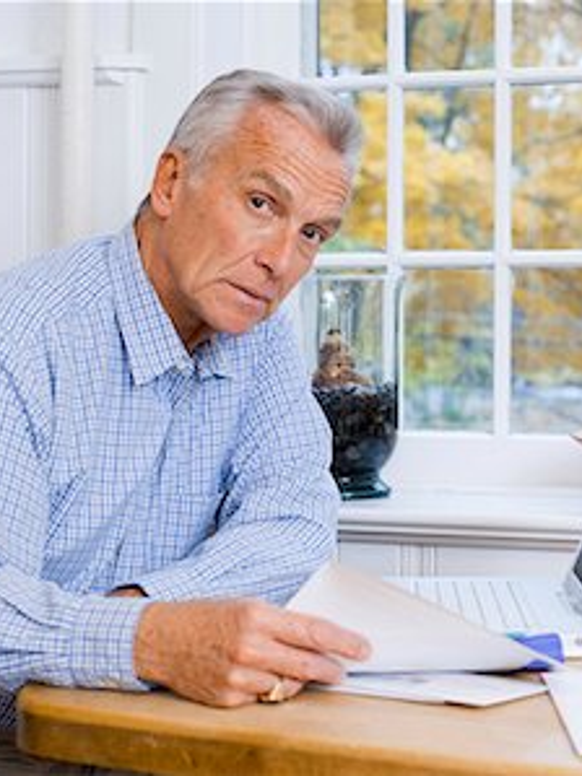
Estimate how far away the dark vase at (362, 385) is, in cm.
248.6
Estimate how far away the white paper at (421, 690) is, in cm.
145.7
